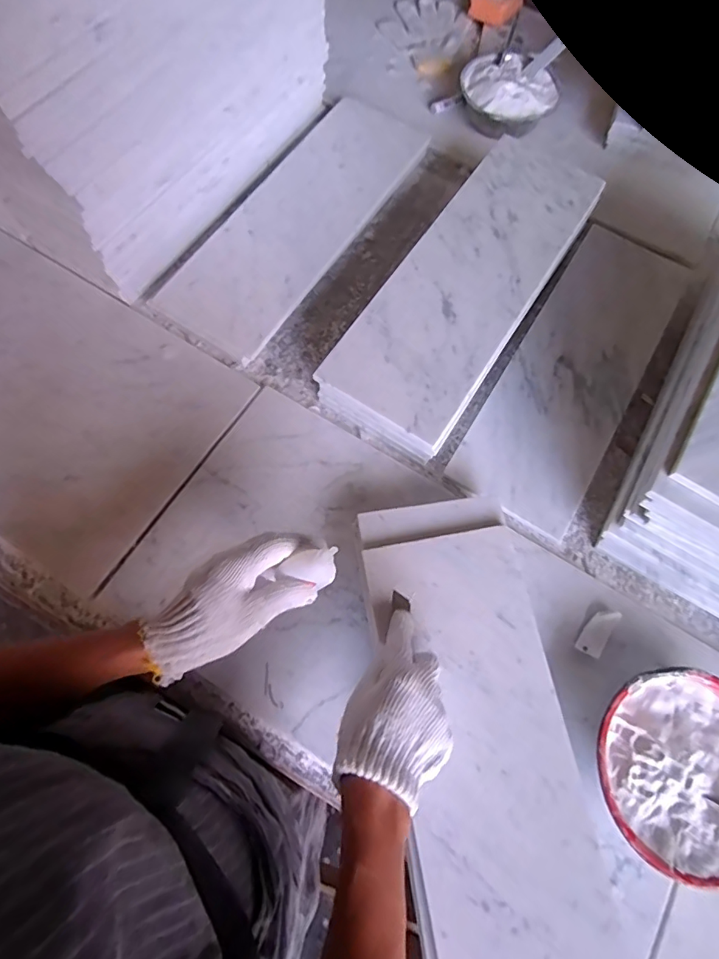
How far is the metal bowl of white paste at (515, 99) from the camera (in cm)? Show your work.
Edge pixels: (461, 94), (559, 94)
True span ≈ 15.4 cm
Span in pixels = 559 - 461 = 98 px
Focal length ≈ 480 px
Distance = focal length * true span / span in pixels = 480 * 15.4 / 98 = 75.4 cm
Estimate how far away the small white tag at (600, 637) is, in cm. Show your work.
Edge pixels: (609, 611), (585, 654)
True span ≈ 5.2 cm
Span in pixels = sqrt((609 - 585)^2 + (654 - 611)^2) = 49 px
Distance = focal length * true span / span in pixels = 480 * 5.2 / 49 = 50.9 cm
